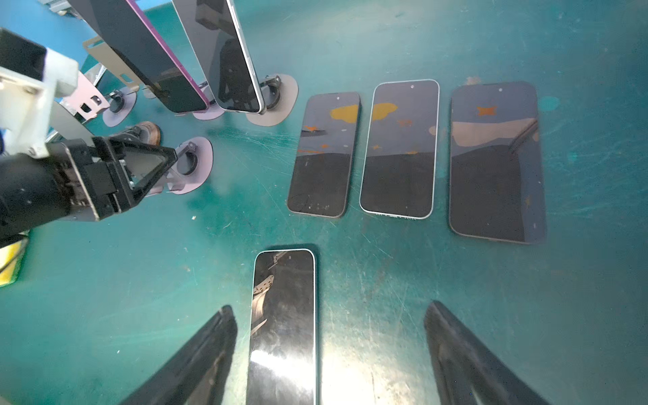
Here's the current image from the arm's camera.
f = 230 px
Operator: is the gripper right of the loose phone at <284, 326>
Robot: yes
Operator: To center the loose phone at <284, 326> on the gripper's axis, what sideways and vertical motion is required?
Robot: left by 4.0 cm; down by 13.1 cm
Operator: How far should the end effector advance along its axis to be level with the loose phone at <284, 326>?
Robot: 8.1 cm
